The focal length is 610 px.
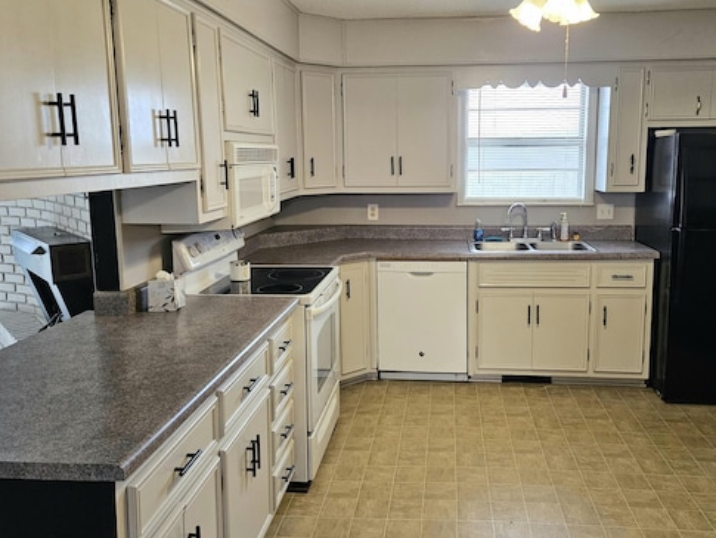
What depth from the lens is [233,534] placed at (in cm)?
200

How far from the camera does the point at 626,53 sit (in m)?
3.76

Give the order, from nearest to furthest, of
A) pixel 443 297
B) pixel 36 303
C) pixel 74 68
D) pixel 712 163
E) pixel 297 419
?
pixel 74 68
pixel 36 303
pixel 297 419
pixel 712 163
pixel 443 297

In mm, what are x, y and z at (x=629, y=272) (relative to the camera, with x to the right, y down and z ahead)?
(1724, 24, 3731)

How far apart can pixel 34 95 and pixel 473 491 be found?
2304 mm

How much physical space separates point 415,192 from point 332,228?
68 centimetres

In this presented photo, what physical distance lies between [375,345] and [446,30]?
84.4 inches

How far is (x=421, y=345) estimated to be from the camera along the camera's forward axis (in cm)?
401

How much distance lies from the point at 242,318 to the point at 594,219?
291 centimetres

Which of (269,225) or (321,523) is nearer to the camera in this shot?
(321,523)

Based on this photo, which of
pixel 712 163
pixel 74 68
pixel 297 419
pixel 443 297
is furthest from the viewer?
pixel 443 297

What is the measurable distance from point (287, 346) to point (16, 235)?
1.09 m

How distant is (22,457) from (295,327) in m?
1.53

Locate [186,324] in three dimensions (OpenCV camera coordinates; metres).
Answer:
(-0.63, 0.20, 2.29)

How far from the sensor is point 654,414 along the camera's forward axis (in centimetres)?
346

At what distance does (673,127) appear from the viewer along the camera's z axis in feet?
12.6

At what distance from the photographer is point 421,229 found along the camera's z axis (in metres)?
4.43

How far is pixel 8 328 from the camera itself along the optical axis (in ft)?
7.27

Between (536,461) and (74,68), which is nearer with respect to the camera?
(74,68)

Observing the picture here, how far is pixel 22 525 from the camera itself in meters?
1.37

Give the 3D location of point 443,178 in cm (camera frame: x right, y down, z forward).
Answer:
(60, -63, 415)

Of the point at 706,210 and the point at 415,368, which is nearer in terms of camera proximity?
the point at 706,210

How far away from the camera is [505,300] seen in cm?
388
